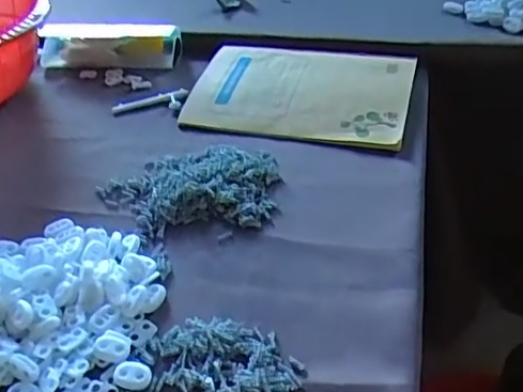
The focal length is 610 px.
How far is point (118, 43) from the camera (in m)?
0.65
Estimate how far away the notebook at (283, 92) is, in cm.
58.3
